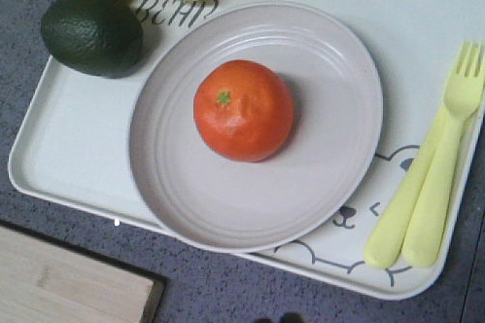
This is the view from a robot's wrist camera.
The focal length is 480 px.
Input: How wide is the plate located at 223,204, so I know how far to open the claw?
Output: ~19.8 centimetres
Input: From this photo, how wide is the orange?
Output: ~6.9 centimetres
